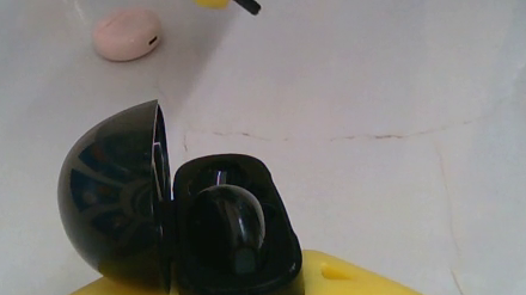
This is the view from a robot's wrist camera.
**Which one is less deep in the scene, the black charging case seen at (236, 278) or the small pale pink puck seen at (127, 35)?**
The black charging case.

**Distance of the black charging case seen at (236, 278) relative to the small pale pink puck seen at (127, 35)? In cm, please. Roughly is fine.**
27 centimeters.

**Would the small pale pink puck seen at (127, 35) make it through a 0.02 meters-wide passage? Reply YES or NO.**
NO.

